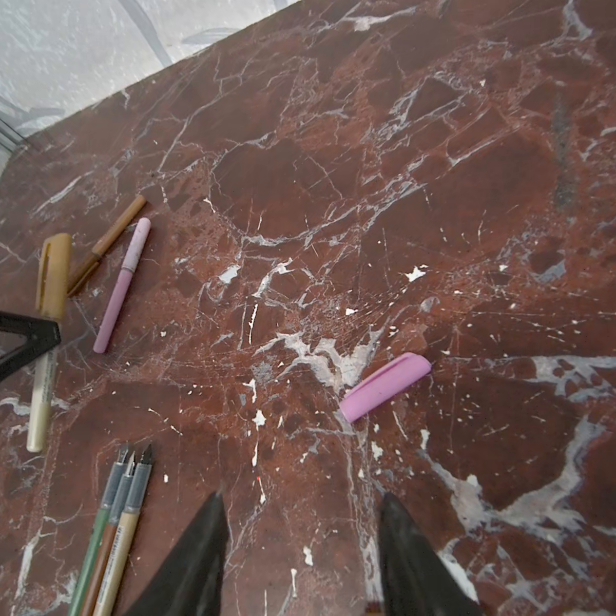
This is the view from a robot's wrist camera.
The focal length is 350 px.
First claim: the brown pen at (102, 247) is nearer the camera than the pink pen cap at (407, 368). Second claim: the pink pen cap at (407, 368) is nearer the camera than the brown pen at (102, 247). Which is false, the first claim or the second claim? The first claim
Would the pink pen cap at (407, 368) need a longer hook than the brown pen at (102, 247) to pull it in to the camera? No
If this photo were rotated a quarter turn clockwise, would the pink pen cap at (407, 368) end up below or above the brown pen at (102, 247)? Below
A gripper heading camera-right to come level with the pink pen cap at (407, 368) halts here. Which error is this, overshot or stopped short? Stopped short
